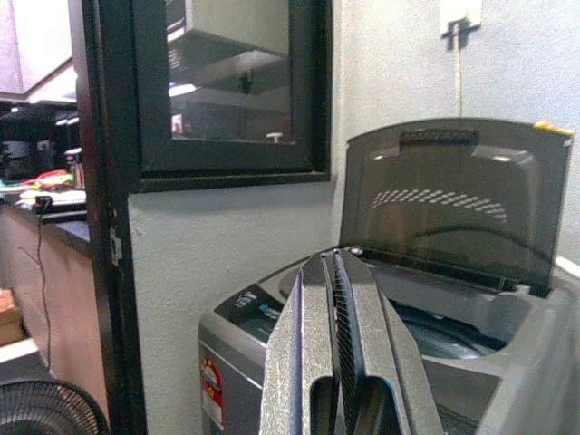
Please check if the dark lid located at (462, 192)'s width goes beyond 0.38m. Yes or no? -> No.
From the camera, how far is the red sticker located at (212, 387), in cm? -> The distance from the camera to the red sticker located at (212, 387) is 58.5cm.
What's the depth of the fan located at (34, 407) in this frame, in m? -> Measured from the camera, the fan located at (34, 407) is 0.824m away.
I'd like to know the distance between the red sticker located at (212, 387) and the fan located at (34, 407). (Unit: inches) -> A string stretched from the red sticker located at (212, 387) to the fan located at (34, 407) would measure 21.0in.
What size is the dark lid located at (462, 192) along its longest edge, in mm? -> Tip to tip, the dark lid located at (462, 192) measures about 401mm.
